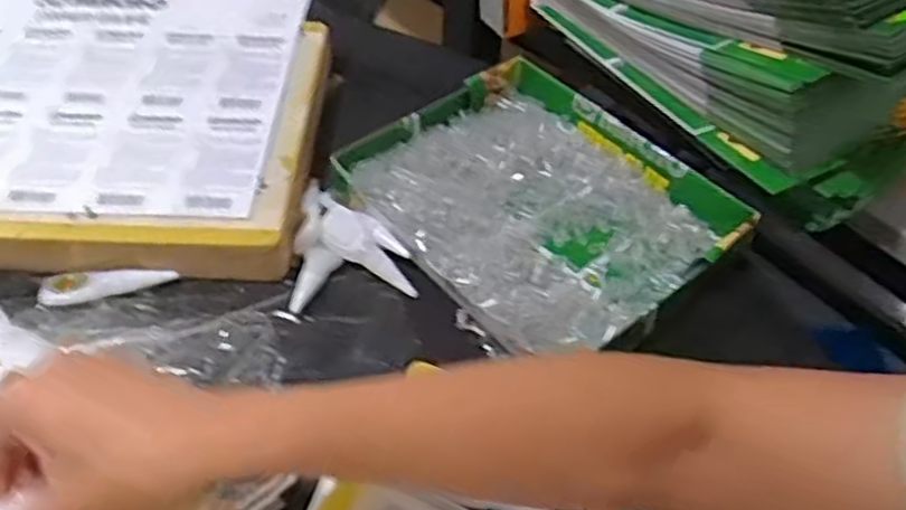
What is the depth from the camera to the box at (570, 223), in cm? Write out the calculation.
Edge pixels: (411, 115), (644, 334)
Real span across the line of sight ≈ 24.4 cm
Apparent span = √((644 - 411)² + (334 - 115)²) = 320 px
Focal length ≈ 800 px
Distance = focal length × real span / apparent span = 800 × 24.4 / 320 = 61.0 cm
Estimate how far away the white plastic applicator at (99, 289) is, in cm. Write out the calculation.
Edge pixels: (38, 291), (179, 278)
Real span across the line of sight ≈ 9.8 cm
Apparent span = √((179 - 38)² + (291 - 278)²) = 142 px
Distance = focal length × real span / apparent span = 800 × 9.8 / 142 = 55.2 cm
